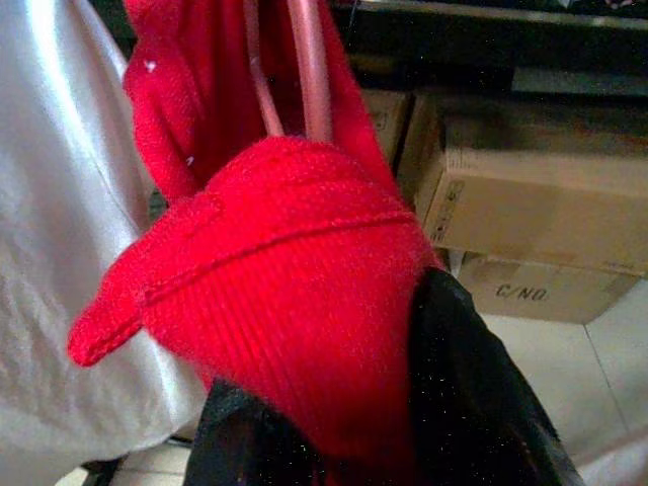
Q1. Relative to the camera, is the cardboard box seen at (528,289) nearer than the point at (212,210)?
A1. No

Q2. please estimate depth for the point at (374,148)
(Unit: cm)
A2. 10.8

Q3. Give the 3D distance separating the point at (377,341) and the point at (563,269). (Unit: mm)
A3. 900

